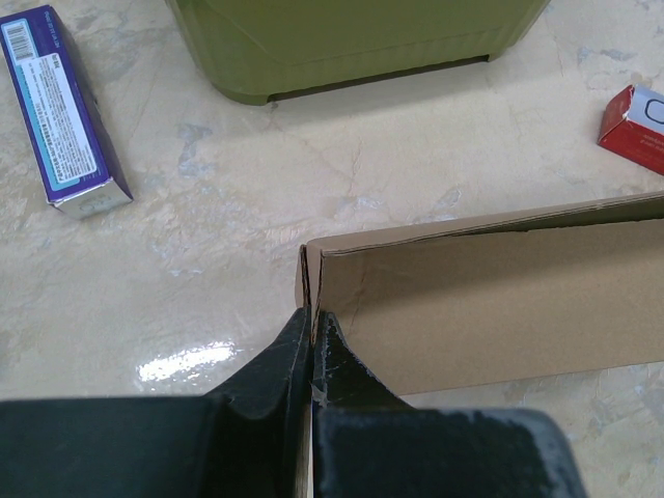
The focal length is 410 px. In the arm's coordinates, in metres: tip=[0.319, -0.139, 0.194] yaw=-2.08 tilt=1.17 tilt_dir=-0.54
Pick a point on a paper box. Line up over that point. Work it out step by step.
Paper box: at (550, 291)
Spot straight below the gripper: (311, 356)
Offset right in the image ≈ 0.100 m
Offset up in the image ≈ 0.014 m
Image right, in the arm's axes = (cos(yaw), sin(yaw)) = (cos(-2.08), sin(-2.08)) = (-0.487, -0.873)
Image up, in the arm's axes = (-sin(yaw), cos(yaw)) = (0.873, -0.487)
Move = offset right · image right + offset up · image up = 0.100 · (-0.487, -0.873) + 0.014 · (0.873, -0.487) = (-0.036, -0.094) m
Goal = tip + move = (0.319, -0.139) + (-0.036, -0.094) = (0.283, -0.233) m
Distance to move = √((-0.036)² + (-0.094)²) = 0.101 m
Lined up already (within 0.02 m)? 0.101 ≥ 0.02, so no
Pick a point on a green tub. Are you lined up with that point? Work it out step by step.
Green tub: at (259, 49)
Spot straight below the gripper: (311, 356)
Offset right in the image ≈ -0.044 m
Offset up in the image ≈ 0.220 m
Image right, in the arm's axes = (cos(yaw), sin(yaw)) = (cos(-2.08), sin(-2.08)) = (-0.487, -0.873)
Image up, in the arm's axes = (-sin(yaw), cos(yaw)) = (0.873, -0.487)
Move = offset right · image right + offset up · image up = -0.044 · (-0.487, -0.873) + 0.220 · (0.873, -0.487) = (0.213, -0.069) m
Goal = tip + move = (0.319, -0.139) + (0.213, -0.069) = (0.532, -0.208) m
Distance to move = √(0.213² + (-0.069)²) = 0.224 m
Lined up (within 0.02 m)? 0.224 ≥ 0.02, so no
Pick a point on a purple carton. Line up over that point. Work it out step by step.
Purple carton: at (75, 153)
Spot straight below the gripper: (311, 356)
Offset right in the image ≈ -0.188 m
Offset up in the image ≈ 0.149 m
Image right, in the arm's axes = (cos(yaw), sin(yaw)) = (cos(-2.08), sin(-2.08)) = (-0.487, -0.873)
Image up, in the arm's axes = (-sin(yaw), cos(yaw)) = (0.873, -0.487)
Move = offset right · image right + offset up · image up = -0.188 · (-0.487, -0.873) + 0.149 · (0.873, -0.487) = (0.222, 0.092) m
Goal = tip + move = (0.319, -0.139) + (0.222, 0.092) = (0.541, -0.047) m
Distance to move = √(0.222² + 0.092²) = 0.240 m
Lined up already (within 0.02 m)? 0.240 ≥ 0.02, so no
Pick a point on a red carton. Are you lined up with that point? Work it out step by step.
Red carton: at (633, 123)
Spot straight below the gripper: (311, 356)
Offset right in the image ≈ 0.292 m
Offset up in the image ≈ 0.203 m
Image right, in the arm's axes = (cos(yaw), sin(yaw)) = (cos(-2.08), sin(-2.08)) = (-0.487, -0.873)
Image up, in the arm's axes = (-sin(yaw), cos(yaw)) = (0.873, -0.487)
Move = offset right · image right + offset up · image up = 0.292 · (-0.487, -0.873) + 0.203 · (0.873, -0.487) = (0.035, -0.354) m
Goal = tip + move = (0.319, -0.139) + (0.035, -0.354) = (0.354, -0.493) m
Distance to move = √(0.035² + (-0.354)²) = 0.356 m
Lined up (within 0.02 m)? 0.356 ≥ 0.02, so no
